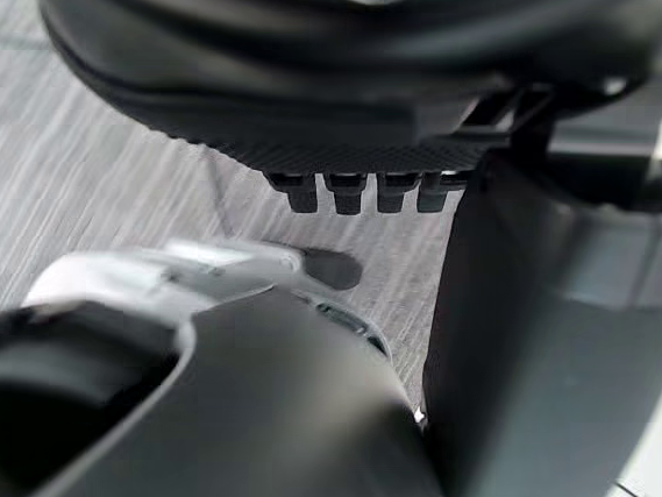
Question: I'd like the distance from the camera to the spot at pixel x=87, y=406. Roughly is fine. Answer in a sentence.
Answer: The camera sees the spot at pixel x=87, y=406 at a depth of 6 cm.

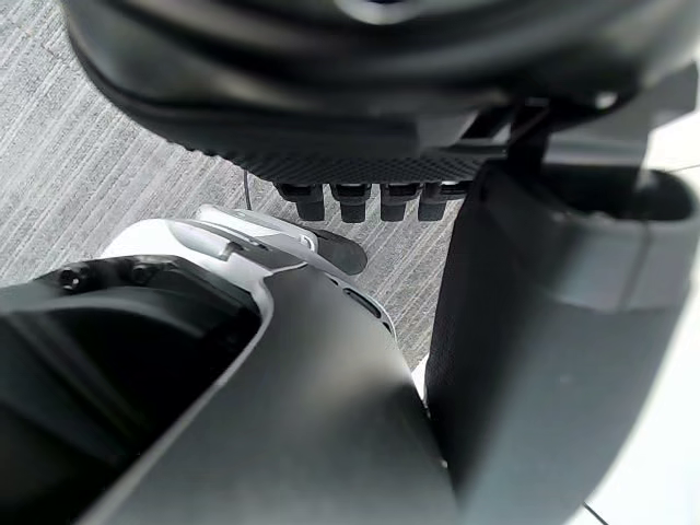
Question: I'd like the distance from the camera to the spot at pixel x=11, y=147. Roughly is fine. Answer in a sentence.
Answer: The camera sees the spot at pixel x=11, y=147 at a depth of 52 cm.

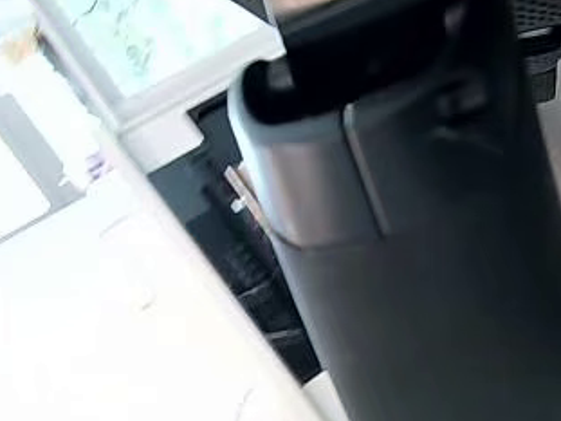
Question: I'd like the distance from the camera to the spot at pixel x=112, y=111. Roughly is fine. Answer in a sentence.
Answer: The camera sees the spot at pixel x=112, y=111 at a depth of 133 cm.

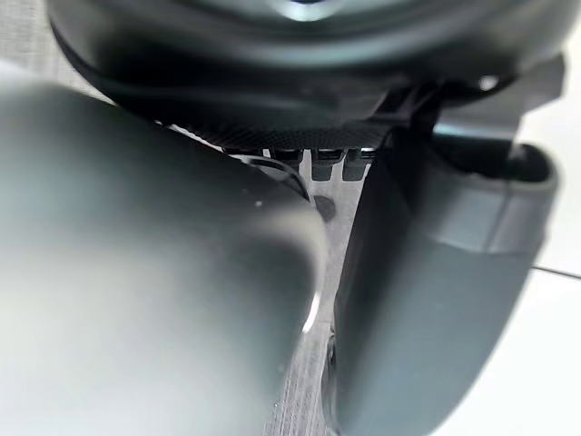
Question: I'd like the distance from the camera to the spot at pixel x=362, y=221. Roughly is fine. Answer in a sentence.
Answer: The camera sees the spot at pixel x=362, y=221 at a depth of 7 cm.

